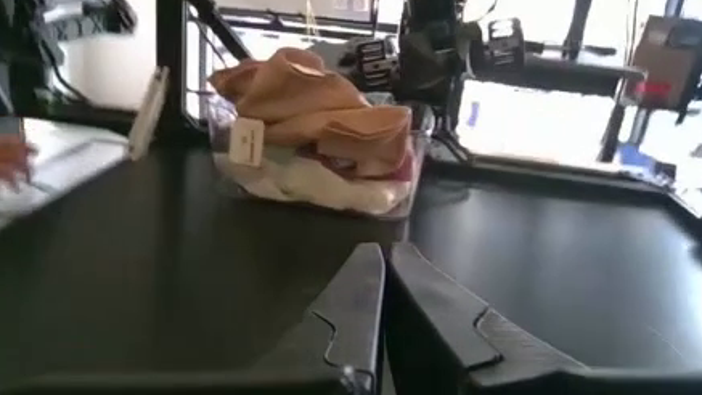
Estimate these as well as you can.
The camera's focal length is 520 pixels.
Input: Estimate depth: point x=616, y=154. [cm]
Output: 268.7cm
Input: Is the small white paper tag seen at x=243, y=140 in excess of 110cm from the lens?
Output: No
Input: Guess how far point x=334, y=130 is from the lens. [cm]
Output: 52.7cm
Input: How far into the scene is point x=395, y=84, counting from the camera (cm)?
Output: 58.4cm
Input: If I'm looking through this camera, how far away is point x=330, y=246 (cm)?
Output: 51.8cm
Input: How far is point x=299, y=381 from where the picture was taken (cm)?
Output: 3.6cm
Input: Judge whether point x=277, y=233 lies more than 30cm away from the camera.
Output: Yes
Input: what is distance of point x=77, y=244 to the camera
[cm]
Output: 46.5cm
